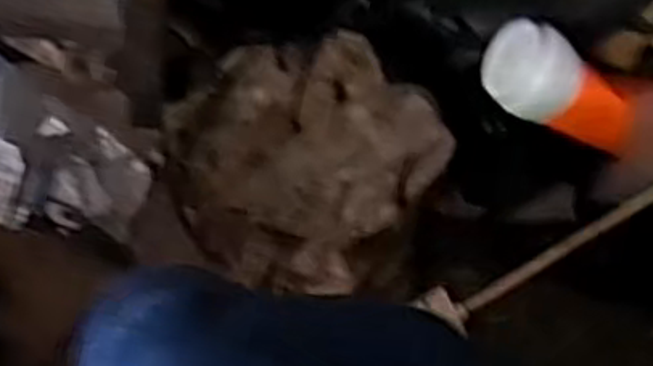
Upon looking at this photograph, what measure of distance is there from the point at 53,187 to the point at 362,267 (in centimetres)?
21.2

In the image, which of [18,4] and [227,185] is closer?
[18,4]

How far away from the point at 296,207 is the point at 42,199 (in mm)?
169

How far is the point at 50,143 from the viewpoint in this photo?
2.236 ft

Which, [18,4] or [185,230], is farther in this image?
[185,230]

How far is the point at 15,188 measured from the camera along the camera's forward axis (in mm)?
674

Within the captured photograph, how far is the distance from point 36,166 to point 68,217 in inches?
1.64

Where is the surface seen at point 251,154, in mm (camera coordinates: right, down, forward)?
(-50, -18, 694)

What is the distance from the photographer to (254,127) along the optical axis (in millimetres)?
699

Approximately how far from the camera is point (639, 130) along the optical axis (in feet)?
2.287

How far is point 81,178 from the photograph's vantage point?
0.701 m

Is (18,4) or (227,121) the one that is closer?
(18,4)

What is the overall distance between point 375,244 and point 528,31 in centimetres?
16.5

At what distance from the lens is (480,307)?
72.3cm

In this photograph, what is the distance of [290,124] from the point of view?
680mm

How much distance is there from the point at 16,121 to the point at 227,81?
0.453 ft

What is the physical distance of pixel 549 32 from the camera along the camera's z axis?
2.185 feet

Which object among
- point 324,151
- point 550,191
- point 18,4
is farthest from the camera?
point 550,191

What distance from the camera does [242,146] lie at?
703mm

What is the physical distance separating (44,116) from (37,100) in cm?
1.2

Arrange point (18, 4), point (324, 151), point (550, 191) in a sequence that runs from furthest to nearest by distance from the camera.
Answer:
point (550, 191), point (324, 151), point (18, 4)

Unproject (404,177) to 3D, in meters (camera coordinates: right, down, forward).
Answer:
(0.050, -0.003, 0.690)

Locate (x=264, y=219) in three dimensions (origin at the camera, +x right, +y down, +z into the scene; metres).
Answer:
(-0.041, 0.024, 0.696)
